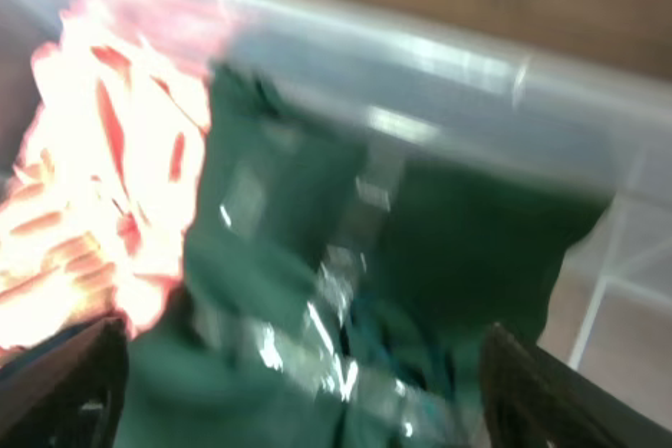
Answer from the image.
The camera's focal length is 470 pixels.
(1) How far forward, along the gripper's axis, is the green cloth at (481, 231) from the tips of the jaws? Reply in plain English.
Solution: The along-axis distance from the fingertips to the green cloth at (481, 231) works out to 2.9 inches.
(2) Left or right: which way must the jaws travel to line up with the green cloth at (481, 231)? Reply in plain English.
Solution: In the photo, the green cloth at (481, 231) is found to the right of the gripper.
